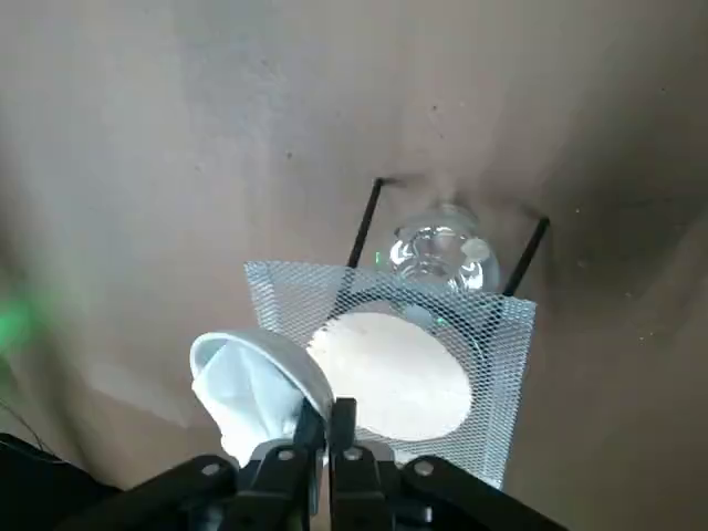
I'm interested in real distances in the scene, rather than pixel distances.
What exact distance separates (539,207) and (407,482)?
21.3 cm

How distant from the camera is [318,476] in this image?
121 millimetres

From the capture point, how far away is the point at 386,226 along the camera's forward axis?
12.20 inches

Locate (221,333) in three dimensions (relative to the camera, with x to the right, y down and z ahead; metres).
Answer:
(-0.048, 0.024, 0.155)

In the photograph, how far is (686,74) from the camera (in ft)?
0.68

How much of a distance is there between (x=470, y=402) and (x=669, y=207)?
0.16 m

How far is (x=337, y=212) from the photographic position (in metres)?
0.32

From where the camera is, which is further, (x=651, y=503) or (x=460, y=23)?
(x=651, y=503)

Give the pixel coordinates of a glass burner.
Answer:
(437, 249)

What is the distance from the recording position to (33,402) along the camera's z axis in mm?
729

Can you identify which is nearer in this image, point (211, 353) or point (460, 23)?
point (211, 353)

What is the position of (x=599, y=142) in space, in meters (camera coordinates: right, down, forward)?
(0.135, -0.069, 0.236)

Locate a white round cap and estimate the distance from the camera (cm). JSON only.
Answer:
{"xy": [388, 373], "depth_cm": 20.1}

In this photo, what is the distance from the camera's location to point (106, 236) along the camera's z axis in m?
0.43

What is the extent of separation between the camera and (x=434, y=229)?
269mm

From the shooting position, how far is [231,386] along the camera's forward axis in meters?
0.16

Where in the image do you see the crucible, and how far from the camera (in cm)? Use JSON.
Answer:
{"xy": [258, 382], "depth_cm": 15.8}

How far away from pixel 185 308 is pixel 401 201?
10.61 inches

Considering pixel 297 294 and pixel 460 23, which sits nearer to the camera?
pixel 297 294

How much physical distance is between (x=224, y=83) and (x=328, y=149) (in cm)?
8.6
